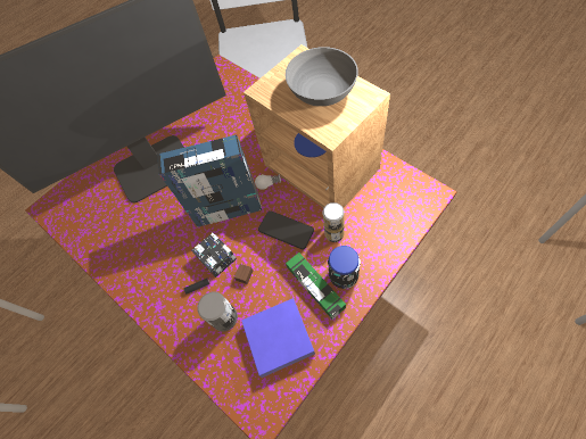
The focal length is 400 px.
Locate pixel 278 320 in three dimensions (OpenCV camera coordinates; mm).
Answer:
(-33, 240, 982)

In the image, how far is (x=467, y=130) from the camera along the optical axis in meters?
2.181

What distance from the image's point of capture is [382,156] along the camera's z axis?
1.208 m

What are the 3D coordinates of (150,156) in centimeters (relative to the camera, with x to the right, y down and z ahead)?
(-42.6, -19.2, 123.8)

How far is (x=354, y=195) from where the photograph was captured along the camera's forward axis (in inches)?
45.31

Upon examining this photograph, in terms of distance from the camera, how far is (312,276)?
1025 mm

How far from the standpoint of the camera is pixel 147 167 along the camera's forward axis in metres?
1.266

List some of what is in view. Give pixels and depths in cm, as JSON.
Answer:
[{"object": "bowl", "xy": [321, 75], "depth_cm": 94.9}, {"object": "can", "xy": [333, 222], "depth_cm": 98.6}, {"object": "jar", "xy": [344, 266], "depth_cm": 94.7}, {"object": "box", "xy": [214, 255], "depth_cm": 106.4}]

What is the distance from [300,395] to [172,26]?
905 mm

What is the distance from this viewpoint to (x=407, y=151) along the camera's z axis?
85.01 inches

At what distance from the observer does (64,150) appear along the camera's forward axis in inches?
41.54

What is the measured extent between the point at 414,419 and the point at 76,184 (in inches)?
58.38

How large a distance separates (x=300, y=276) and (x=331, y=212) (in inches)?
7.20

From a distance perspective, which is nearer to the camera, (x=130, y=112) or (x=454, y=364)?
(x=130, y=112)

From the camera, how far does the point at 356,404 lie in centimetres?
164.5

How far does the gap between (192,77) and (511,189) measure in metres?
1.662

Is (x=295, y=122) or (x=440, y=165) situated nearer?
(x=295, y=122)
